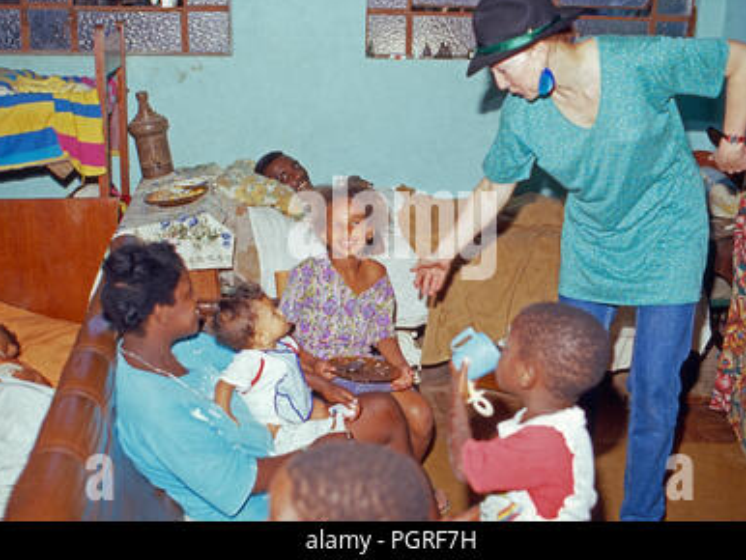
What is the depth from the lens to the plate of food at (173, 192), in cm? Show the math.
Opposite edges: (145, 198), (209, 186)
Actual size across the view ≈ 28.1 cm
Size in the image = √((209 - 145)² + (198 - 186)²) = 65 px
Focal length ≈ 870 px
Depth = focal length × actual size / size in the image = 870 × 28.1 / 65 = 376.1 cm
